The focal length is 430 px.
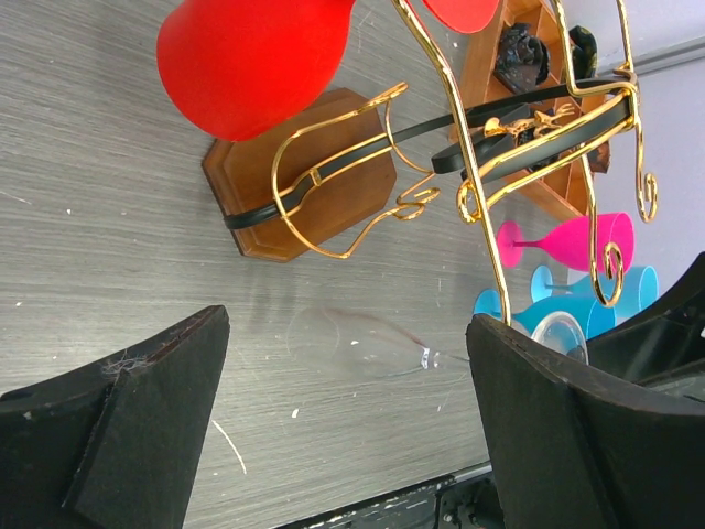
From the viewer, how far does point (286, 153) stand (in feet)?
1.355

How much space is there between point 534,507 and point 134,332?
330mm

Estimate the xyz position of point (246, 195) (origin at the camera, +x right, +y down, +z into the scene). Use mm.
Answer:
(-96, -64, 386)

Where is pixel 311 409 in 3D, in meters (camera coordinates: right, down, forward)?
(-0.044, 0.151, 0.457)

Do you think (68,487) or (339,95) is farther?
(339,95)

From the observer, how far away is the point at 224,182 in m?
0.374

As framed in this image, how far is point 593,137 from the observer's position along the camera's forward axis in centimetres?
21.2

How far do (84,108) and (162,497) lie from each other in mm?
320

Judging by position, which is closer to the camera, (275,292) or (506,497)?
(506,497)

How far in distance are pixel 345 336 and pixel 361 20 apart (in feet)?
1.169

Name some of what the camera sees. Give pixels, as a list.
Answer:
- glass (358, 344)

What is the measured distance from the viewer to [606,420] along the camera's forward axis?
7.0 centimetres

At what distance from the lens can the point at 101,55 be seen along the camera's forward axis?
0.324 meters

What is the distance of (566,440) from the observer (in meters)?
0.082

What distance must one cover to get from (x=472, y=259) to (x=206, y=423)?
544 mm

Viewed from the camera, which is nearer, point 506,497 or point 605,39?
point 506,497

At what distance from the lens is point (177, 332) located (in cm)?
11.4

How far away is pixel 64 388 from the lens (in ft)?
0.248
